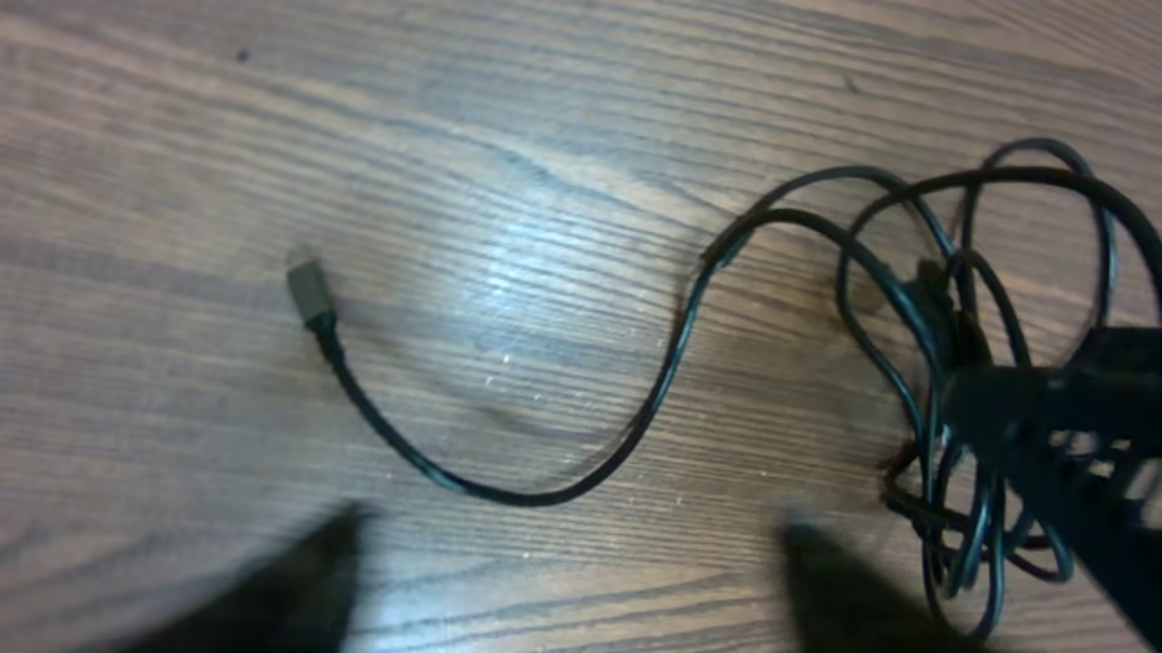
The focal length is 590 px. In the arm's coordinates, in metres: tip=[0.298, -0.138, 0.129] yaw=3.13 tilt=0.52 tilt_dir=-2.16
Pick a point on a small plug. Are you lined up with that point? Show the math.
Small plug: pixel (304, 278)
Where the gripper would land: (473, 403)
Offset right in the picture ≈ -0.060 m
Offset up in the picture ≈ 0.046 m
Picture right, in the arm's axes = (cos(yaw), sin(yaw)) = (cos(3.13), sin(3.13)) = (-1.000, 0.012)
Picture up, in the arm's axes = (-sin(yaw), cos(yaw)) = (-0.012, -1.000)
Move = offset right × picture right + offset up × picture up = -0.060 × (-1.000, 0.012) + 0.046 × (-0.012, -1.000) = (0.059, -0.047) m
Target = tip + move = (0.298, -0.138) + (0.059, -0.047) = (0.357, -0.185) m
Length of the move = √(0.059² + (-0.047)²) = 0.075 m
Lined up (within 0.02 m)? 0.075 ≥ 0.02, so no
